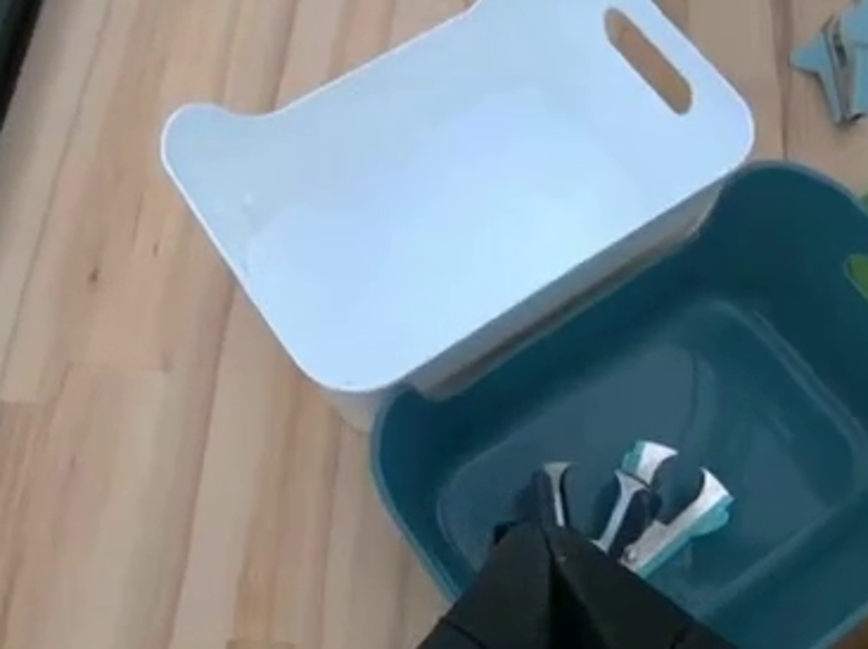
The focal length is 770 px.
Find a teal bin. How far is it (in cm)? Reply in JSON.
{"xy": [781, 354], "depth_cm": 34.1}
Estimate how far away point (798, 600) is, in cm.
27.6
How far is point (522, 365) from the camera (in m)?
0.302
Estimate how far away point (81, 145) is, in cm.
37.7
